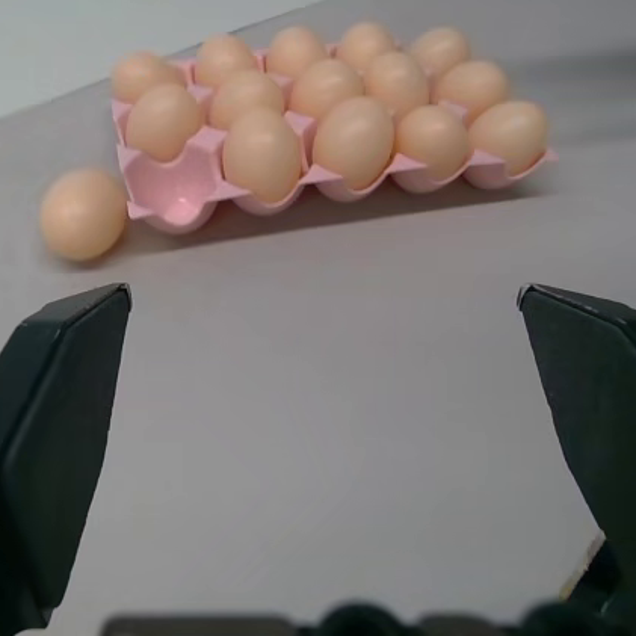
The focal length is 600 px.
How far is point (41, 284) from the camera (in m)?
0.272
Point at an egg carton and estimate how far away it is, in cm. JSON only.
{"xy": [172, 197], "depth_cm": 29.6}
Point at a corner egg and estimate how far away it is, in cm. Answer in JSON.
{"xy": [354, 136], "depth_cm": 28.4}
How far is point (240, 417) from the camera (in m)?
0.227
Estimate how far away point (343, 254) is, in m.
0.294
